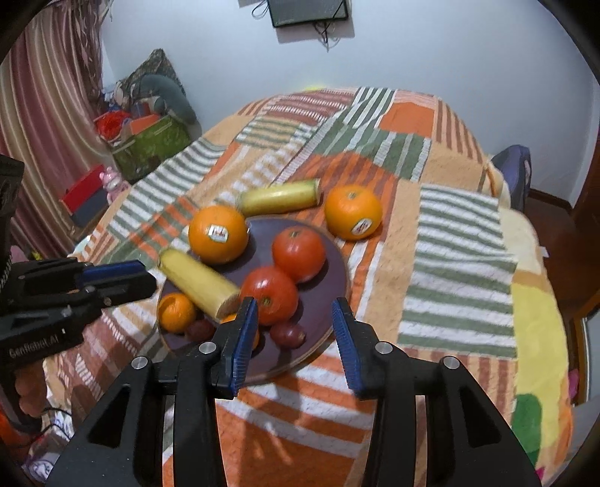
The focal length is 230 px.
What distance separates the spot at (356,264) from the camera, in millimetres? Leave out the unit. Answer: 216
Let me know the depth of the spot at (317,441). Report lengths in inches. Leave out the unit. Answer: 4.6
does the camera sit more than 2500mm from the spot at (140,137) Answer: No.
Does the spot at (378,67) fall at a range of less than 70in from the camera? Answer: Yes.
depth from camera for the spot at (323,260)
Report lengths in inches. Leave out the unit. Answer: 8.0
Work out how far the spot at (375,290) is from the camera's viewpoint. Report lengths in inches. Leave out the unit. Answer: 7.8
